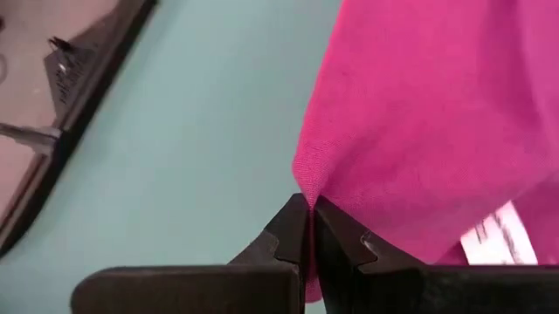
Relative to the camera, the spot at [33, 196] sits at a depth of 24.3 cm.
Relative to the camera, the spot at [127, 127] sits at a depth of 23.9 cm.
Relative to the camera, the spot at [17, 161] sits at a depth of 25.9 cm.
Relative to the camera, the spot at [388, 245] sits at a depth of 6.6 cm.
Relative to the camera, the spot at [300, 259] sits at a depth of 6.1 cm.
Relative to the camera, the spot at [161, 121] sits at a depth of 23.3 cm.
